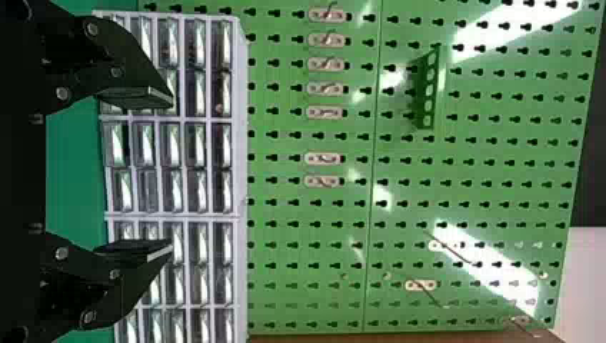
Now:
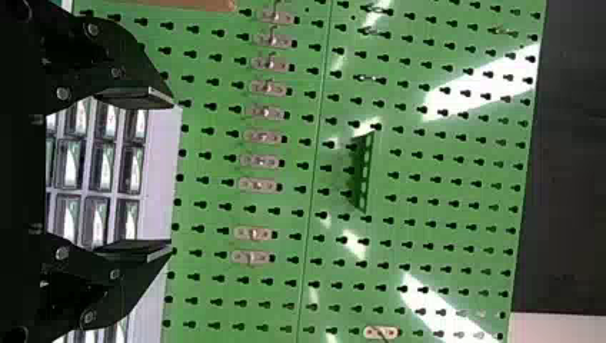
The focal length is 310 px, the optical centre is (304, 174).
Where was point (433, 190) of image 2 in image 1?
[495, 107]
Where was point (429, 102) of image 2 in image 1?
[489, 16]
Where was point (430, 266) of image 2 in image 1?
[491, 181]
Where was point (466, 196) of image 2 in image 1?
[528, 111]
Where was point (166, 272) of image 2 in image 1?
[247, 198]
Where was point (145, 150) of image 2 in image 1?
[233, 75]
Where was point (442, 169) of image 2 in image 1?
[503, 85]
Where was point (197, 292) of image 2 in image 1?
[276, 215]
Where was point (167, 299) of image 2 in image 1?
[249, 223]
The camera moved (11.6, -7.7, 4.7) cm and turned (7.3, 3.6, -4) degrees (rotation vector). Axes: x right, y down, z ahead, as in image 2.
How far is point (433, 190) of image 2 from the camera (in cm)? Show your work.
Same point in image 1: (495, 107)
Lens distortion: small
Without the rotation = (495, 107) rotated by (-7.3, -3.6, 4) degrees = (469, 161)
Disparity in x = 469 - 433 = 36 px
Pixels from centre = 469 - 304 = 165 px
Depth = (focal length * move right - pixels from centre * move ahead) / disparity = (310 * 11.6 - 165 * 4.7) / 36 = (3596 - 775.5) / 36 = 2820.5 / 36 = 78.3 cm
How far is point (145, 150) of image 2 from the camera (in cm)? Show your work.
Same point in image 1: (233, 75)
Lens distortion: small
Without the rotation = (233, 75) rotated by (-7.3, -3.6, 4) degrees = (221, 111)
Disparity in x = 221 - 145 = 76 px
Pixels from centre = 221 - 304 = -83 px
Depth = (focal length * move right - pixels from centre * move ahead) / disparity = (310 * 11.6 - (-83) * 4.7) / 76 = (3596 - (-390.1)) / 76 = 3986.1 / 76 = 52.4 cm
